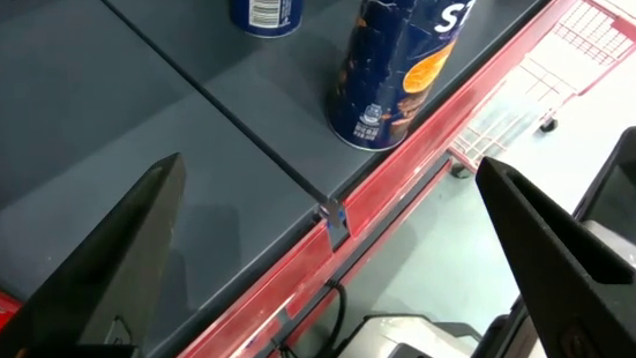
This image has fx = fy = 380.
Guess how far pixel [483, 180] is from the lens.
About 130 millimeters

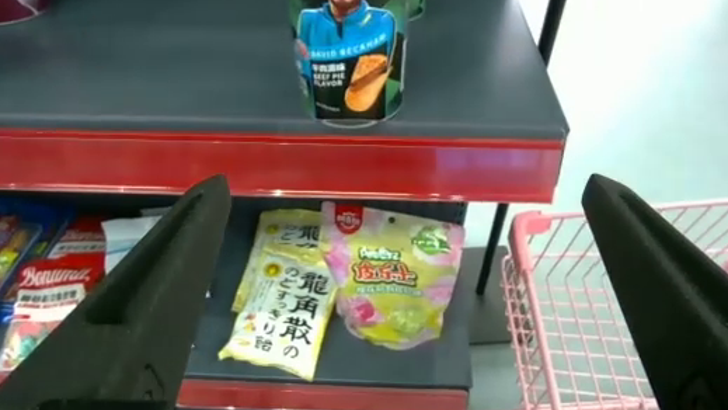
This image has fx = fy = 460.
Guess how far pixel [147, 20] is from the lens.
About 398 millimeters

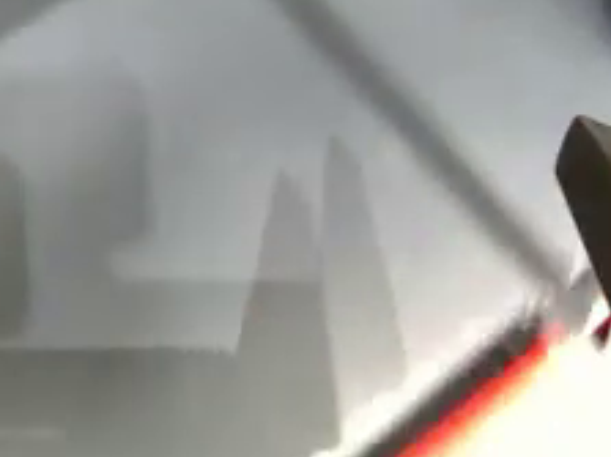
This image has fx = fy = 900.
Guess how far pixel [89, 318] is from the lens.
About 208 millimeters

